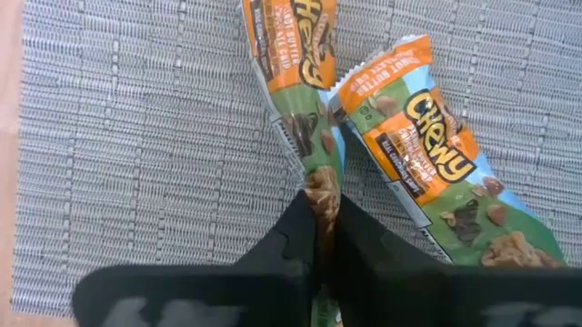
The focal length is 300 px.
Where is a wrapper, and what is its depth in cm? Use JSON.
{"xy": [486, 232], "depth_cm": 9.6}
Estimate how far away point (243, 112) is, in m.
0.11
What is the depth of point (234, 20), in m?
0.11
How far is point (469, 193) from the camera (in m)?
0.10
